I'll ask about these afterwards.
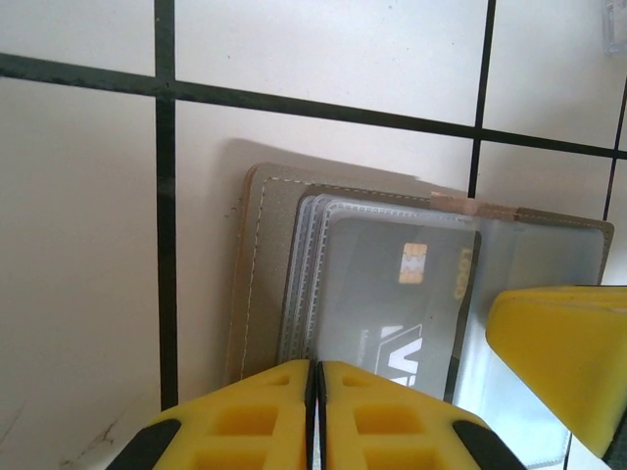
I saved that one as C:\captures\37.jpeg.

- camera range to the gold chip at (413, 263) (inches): 4.1
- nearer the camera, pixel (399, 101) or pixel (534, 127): pixel (399, 101)
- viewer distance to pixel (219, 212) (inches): 3.5
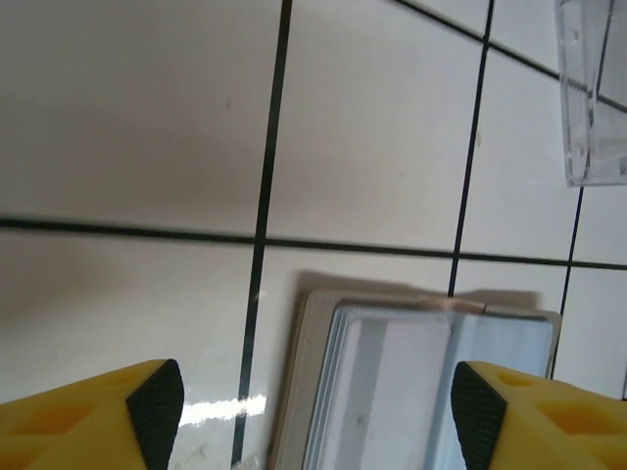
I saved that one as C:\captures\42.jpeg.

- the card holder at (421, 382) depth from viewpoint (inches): 6.6
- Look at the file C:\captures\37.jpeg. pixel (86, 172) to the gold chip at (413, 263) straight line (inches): 3.1
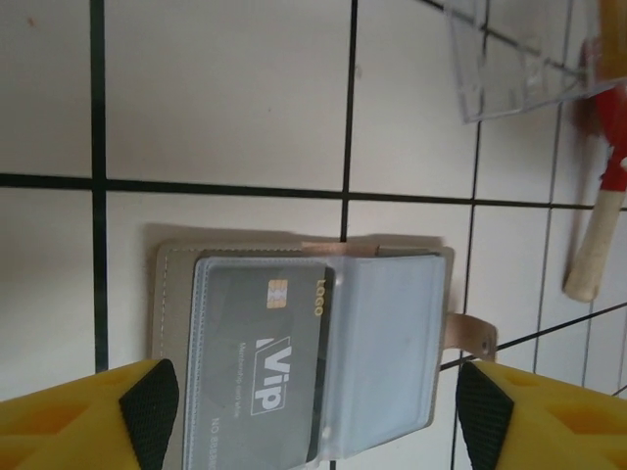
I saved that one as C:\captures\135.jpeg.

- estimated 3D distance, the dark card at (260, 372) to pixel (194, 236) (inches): 2.3
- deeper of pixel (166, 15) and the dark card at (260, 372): dark card at (260, 372)
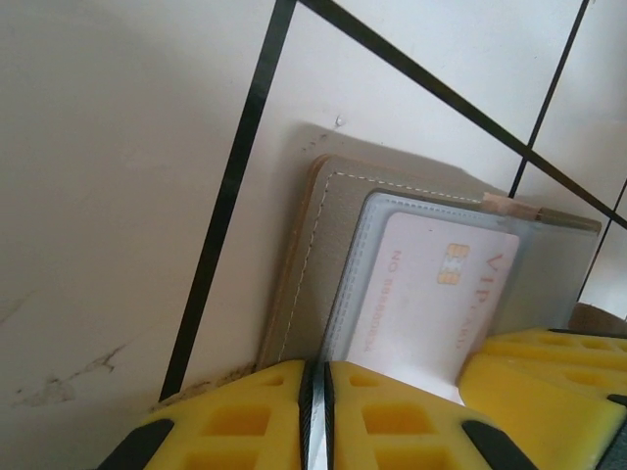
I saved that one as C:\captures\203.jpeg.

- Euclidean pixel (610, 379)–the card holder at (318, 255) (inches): 3.4
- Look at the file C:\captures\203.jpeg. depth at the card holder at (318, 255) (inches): 3.3
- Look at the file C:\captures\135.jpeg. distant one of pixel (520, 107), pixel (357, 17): pixel (520, 107)
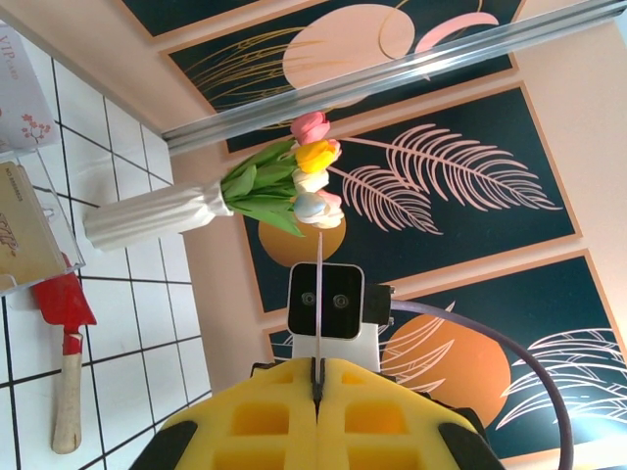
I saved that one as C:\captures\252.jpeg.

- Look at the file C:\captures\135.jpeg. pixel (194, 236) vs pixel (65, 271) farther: pixel (194, 236)
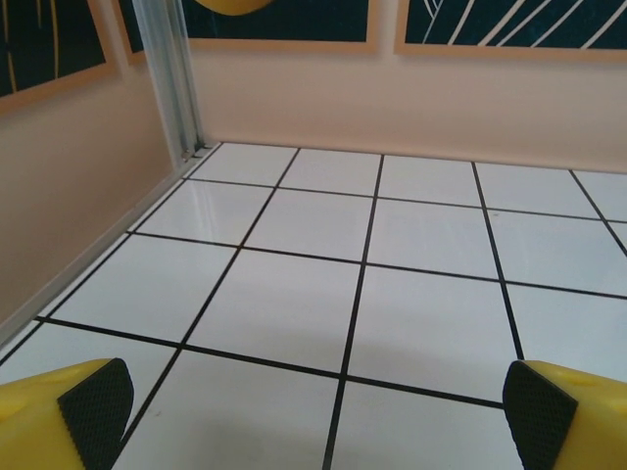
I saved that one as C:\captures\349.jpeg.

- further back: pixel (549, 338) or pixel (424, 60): pixel (424, 60)
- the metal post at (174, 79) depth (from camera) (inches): 18.8
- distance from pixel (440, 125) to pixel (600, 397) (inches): 17.0
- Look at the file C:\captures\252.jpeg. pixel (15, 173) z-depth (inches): 11.0
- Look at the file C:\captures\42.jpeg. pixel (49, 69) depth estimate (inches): 4.0
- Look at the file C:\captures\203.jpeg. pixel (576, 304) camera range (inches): 7.2
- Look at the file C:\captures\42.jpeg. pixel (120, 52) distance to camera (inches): 4.3
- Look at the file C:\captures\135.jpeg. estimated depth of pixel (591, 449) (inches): 2.2
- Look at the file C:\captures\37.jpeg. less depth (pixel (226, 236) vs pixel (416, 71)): pixel (226, 236)
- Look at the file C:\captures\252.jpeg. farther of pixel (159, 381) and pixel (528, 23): pixel (528, 23)
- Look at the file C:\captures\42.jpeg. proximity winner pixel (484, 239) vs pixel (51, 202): pixel (51, 202)
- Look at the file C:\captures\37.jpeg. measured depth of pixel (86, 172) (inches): 2.9
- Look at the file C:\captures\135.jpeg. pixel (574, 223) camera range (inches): 12.4
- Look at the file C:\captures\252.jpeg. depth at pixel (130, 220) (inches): 18.7
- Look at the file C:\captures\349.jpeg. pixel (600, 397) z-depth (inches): 2.8
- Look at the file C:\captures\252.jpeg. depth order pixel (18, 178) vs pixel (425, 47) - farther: pixel (425, 47)
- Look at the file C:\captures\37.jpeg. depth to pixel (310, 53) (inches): 3.7
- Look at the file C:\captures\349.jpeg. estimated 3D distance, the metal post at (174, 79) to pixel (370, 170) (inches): 10.6
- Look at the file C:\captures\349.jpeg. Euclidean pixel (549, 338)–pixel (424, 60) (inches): 12.6
